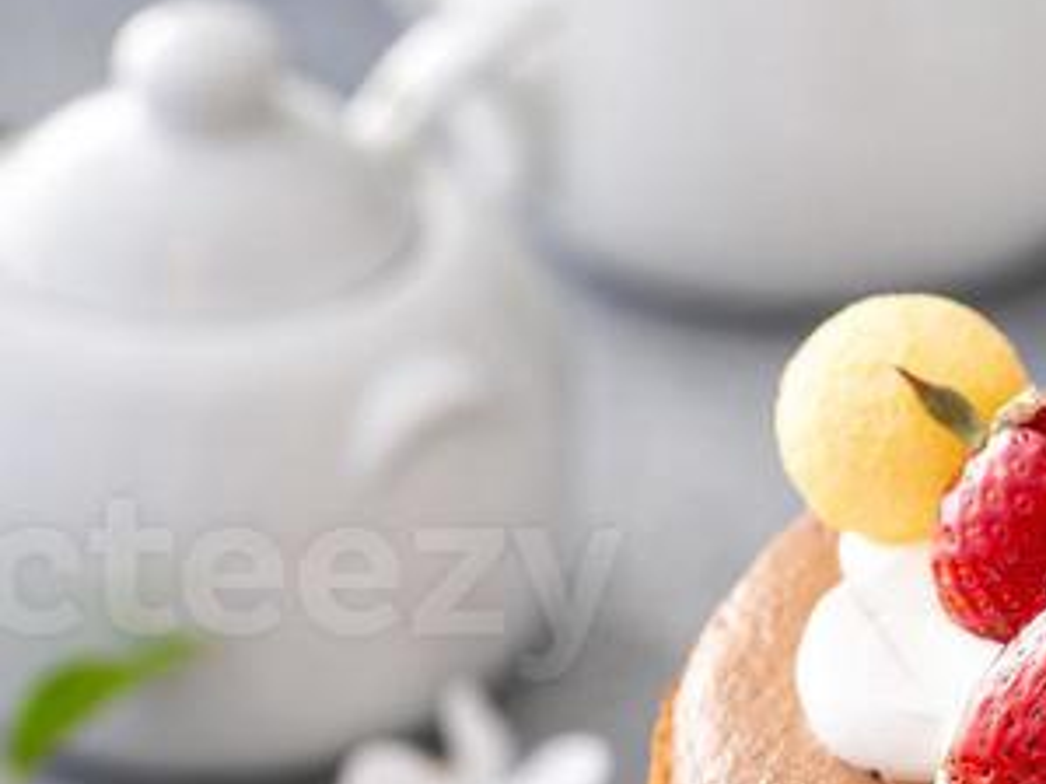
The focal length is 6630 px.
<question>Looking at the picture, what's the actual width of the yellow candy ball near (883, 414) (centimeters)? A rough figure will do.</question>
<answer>3 centimeters</answer>
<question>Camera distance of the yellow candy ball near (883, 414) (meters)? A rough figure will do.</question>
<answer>0.71 meters</answer>
